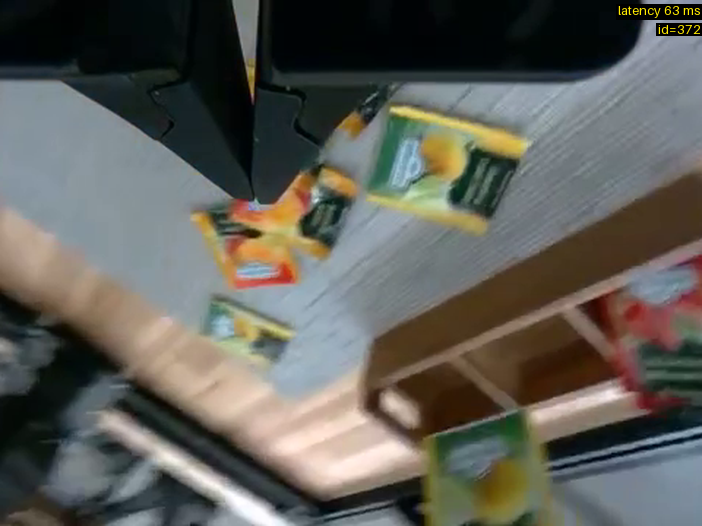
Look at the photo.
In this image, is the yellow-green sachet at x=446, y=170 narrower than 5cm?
Nope.
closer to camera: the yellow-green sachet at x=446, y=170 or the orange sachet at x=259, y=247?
yellow-green sachet
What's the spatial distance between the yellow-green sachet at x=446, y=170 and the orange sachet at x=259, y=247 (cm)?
14.8
